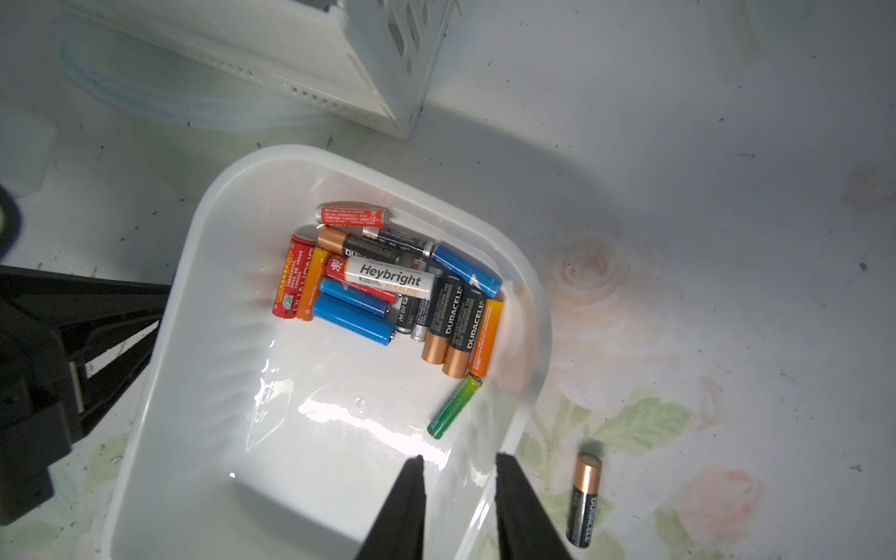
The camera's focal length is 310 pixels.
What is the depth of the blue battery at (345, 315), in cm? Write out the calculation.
Actual size ≈ 5.0 cm
Edges: (315, 303), (392, 335)
Size in the image = √((392 - 315)² + (335 - 303)²) = 83 px
Distance = focal length · actual size / size in the image = 310 · 5.0 / 83 = 18.7 cm
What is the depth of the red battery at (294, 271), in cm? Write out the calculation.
Actual size ≈ 4.8 cm
Edges: (282, 318), (304, 238)
Size in the image = √((304 - 282)² + (318 - 238)²) = 83 px
Distance = focal length · actual size / size in the image = 310 · 4.8 / 83 = 17.9 cm
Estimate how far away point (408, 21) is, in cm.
14.8
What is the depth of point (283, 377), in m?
0.209
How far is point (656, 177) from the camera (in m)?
0.180
